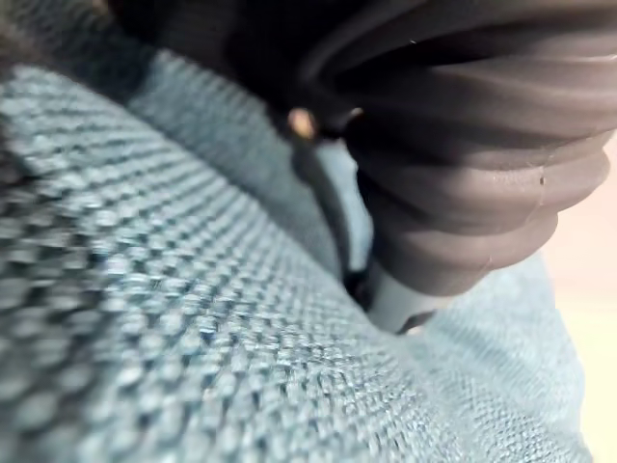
Does the camera see the surface at (237, 435) from a shorter distance than the surface at (51, 55)? Answer yes or no.

Yes.

Tell me the distance from the viewpoint to the surface at (2, 172). Answer in meters. Digits only.

0.043

How far away does the surface at (57, 170) sit from the point where this was shot? Answer in meters. Digits only.

0.048

Work out how far the surface at (136, 191) is from the camera's viewpoint. Answer in meters. Digits only.

0.056

Do you think the surface at (464, 125) or the surface at (102, 338) is closer to the camera?

surface at (102, 338)

If you measured straight from the surface at (136, 191) to the surface at (102, 338) with a ruler, what would you get? Answer in meters. Digits only.

0.030

Please give distance of the surface at (464, 125) from the surface at (57, 170). Answer in meters. Digits only.

0.072

